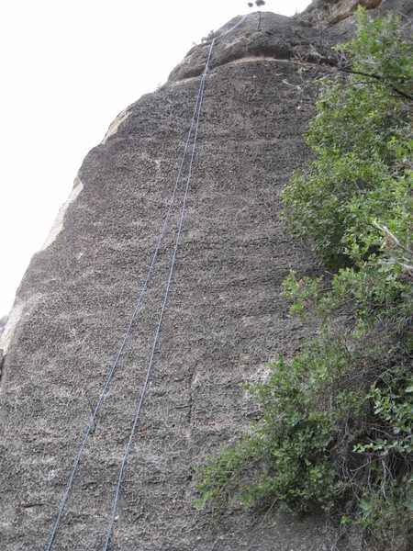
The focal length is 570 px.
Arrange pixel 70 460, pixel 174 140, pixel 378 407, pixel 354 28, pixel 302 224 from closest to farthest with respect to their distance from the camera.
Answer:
1. pixel 378 407
2. pixel 70 460
3. pixel 302 224
4. pixel 174 140
5. pixel 354 28

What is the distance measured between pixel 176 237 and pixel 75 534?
2.74 meters

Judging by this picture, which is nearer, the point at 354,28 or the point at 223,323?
the point at 223,323

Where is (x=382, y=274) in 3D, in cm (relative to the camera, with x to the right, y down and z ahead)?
(109, -1, 351)

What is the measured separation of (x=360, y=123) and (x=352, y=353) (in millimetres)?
2153

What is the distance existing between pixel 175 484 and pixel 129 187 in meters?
3.20

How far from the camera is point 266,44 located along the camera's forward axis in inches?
291

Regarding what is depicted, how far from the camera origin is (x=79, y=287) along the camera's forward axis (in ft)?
17.2

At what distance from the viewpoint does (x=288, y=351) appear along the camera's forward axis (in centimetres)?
444

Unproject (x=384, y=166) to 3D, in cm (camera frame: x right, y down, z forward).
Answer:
(129, -79, 413)

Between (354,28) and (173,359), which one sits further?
(354,28)

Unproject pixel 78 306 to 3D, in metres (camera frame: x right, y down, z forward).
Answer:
(-1.15, 0.28, 5.10)

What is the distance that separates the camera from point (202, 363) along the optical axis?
4512 millimetres

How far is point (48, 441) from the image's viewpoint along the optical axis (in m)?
4.29

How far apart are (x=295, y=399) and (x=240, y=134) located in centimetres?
358

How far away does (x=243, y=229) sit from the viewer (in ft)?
18.0

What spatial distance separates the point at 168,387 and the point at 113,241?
174 centimetres

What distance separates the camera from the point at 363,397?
11.6 feet

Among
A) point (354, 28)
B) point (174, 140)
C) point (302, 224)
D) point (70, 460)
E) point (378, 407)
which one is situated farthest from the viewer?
point (354, 28)

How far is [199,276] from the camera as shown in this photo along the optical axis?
5.12 meters

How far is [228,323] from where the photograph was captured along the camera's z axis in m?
4.74

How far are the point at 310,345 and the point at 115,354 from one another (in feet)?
5.53

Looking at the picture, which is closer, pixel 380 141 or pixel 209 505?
pixel 209 505
